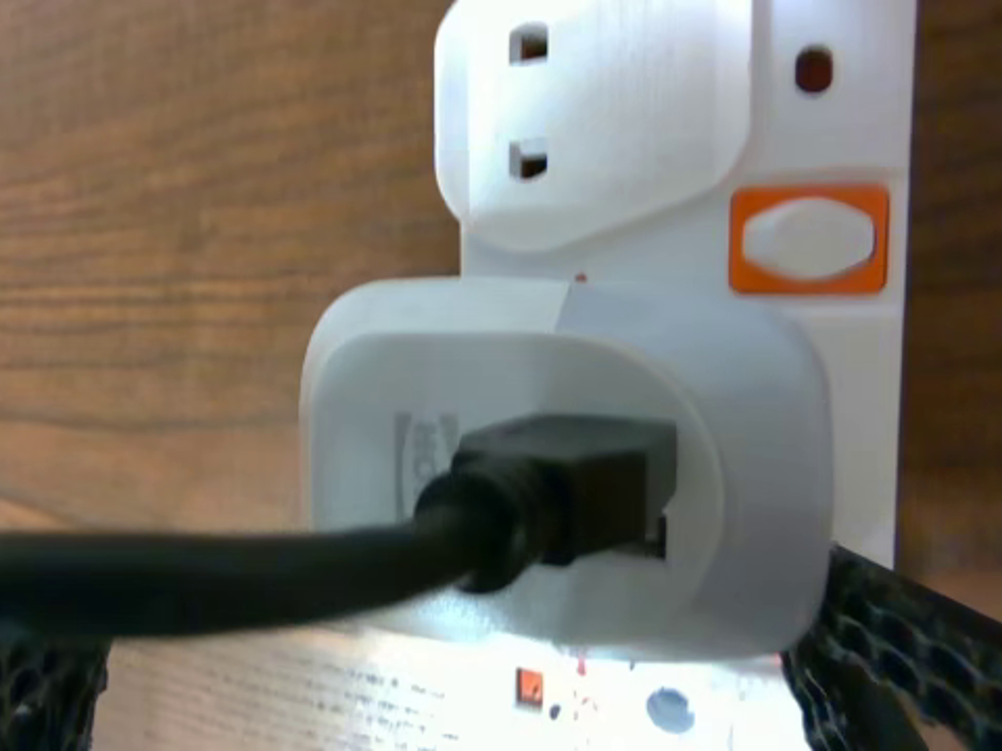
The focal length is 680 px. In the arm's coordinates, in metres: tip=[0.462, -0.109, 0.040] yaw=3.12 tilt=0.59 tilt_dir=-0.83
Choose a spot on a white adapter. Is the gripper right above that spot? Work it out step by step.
White adapter: at (445, 355)
Where the gripper would land: (509, 537)
Gap right in the image ≈ 0.009 m, ignoring height (the point only appears left of the landing spot because of the viewpoint)
Gap up in the image ≈ 0.036 m
Image right, in the arm's axes = (cos(yaw), sin(yaw)) = (cos(3.12), sin(3.12)) = (-1.000, 0.022)
Image up, in the arm's axes = (-sin(yaw), cos(yaw)) = (-0.022, -1.000)
Move = gap right × image right + gap up × image up = 0.009 × (-1.000, 0.022) + 0.036 × (-0.022, -1.000) = (-0.010, -0.036) m
Goal = tip + move = (0.462, -0.109) + (-0.010, -0.036) = (0.452, -0.145) m
Length of the move = √((-0.010)² + (-0.036)²) = 0.037 m
Lined up (within 0.02 m)? 0.037 ≥ 0.02, so no
